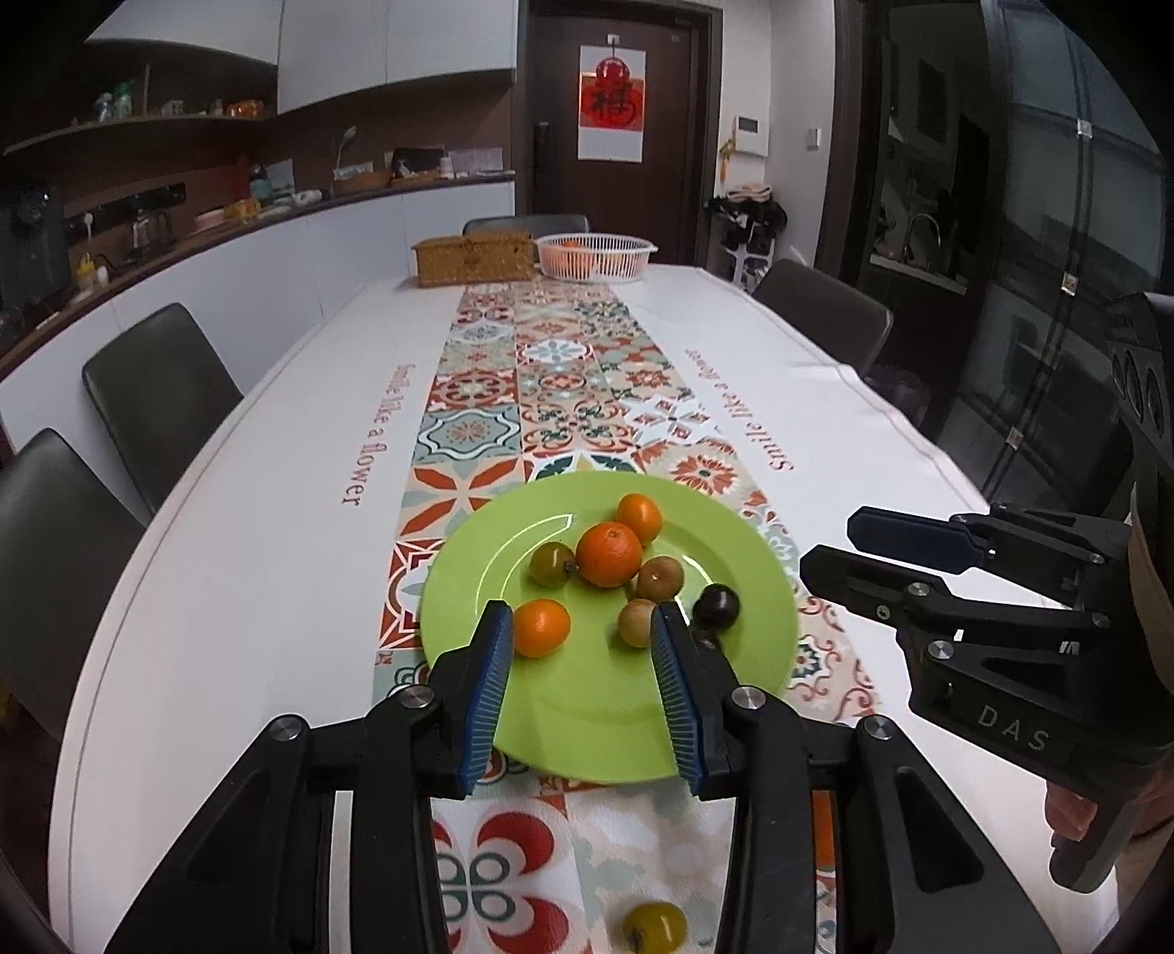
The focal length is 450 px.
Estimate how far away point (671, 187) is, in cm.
191.8
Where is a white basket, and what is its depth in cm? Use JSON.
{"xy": [595, 255], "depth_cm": 83.8}
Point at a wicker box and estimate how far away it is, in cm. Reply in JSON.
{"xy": [474, 259], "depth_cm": 82.9}
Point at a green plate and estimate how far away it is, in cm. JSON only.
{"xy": [588, 723], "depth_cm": 19.9}
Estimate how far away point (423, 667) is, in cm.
23.0
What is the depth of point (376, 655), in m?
0.233
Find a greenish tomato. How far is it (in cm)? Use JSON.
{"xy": [552, 563], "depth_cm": 25.9}
